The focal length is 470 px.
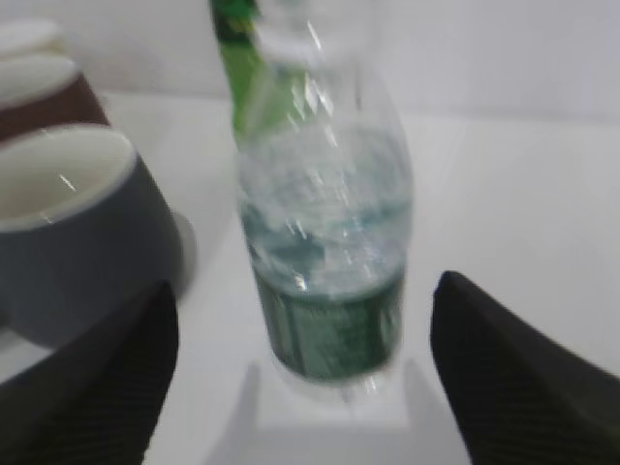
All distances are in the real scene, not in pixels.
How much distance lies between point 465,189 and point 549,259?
0.067 metres

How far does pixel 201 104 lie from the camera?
1.362 ft

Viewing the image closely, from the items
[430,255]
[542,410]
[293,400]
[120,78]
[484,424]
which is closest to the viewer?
[542,410]

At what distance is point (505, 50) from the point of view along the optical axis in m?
0.330

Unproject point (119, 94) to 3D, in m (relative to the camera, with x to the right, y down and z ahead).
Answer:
(-0.182, -0.114, 0.452)

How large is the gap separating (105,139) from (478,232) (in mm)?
198

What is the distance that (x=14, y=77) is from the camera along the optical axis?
0.299 m

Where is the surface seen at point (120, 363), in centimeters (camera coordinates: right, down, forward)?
(-3.6, 2.8, 8.9)

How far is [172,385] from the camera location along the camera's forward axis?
0.685ft

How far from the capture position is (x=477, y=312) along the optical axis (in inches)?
3.82

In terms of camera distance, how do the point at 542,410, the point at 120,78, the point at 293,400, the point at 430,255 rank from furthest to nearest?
the point at 120,78
the point at 430,255
the point at 293,400
the point at 542,410

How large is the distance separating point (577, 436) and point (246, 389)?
0.162 metres

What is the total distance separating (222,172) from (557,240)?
0.689ft

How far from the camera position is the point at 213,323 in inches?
9.14

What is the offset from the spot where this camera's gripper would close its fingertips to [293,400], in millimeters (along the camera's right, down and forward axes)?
(-7, 52, 77)

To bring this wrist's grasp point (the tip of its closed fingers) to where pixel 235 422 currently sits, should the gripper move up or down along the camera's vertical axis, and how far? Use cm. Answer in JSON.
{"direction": "down", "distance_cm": 5.9}

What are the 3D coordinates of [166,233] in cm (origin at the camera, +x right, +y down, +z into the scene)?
(-7.0, 0.9, 22.7)

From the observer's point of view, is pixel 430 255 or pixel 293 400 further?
pixel 430 255

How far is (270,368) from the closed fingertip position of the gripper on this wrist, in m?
0.101

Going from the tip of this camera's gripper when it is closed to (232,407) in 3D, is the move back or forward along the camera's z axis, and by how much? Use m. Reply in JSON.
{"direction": "forward", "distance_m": 0.078}

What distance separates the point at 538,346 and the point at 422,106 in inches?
12.19

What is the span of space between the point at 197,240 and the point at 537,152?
8.81 inches

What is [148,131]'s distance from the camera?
0.391 m

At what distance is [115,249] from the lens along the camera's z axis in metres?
0.194

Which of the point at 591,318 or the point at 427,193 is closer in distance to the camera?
the point at 591,318

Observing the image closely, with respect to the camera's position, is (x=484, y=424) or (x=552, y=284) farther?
(x=552, y=284)

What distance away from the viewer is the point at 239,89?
0.296 metres
